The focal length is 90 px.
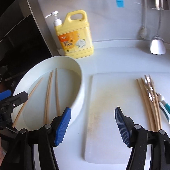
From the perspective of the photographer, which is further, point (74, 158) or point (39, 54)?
point (39, 54)

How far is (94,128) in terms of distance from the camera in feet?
0.663

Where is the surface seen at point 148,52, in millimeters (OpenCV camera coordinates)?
(310, -165, 338)

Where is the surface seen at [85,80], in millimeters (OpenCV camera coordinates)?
(1, -15, 316)

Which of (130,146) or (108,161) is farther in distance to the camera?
(108,161)

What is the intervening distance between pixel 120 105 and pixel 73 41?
30.0cm

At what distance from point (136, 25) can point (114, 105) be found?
0.395 meters

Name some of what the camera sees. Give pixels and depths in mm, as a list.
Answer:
- white cutting board (110, 100): 237 mm
- white round basin (78, 82): 291 mm
- ladle (157, 46): 285 mm

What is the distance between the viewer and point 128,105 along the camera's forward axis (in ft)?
0.695

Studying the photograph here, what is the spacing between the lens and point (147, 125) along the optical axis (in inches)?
6.46

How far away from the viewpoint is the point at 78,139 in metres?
0.202

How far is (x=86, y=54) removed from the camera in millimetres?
399

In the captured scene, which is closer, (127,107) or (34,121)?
(127,107)

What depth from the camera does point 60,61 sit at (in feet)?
1.089

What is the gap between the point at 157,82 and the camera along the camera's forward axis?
0.734 feet

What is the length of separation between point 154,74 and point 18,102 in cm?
38.9

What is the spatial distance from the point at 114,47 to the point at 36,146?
53.8cm

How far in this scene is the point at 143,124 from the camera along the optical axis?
0.169 m
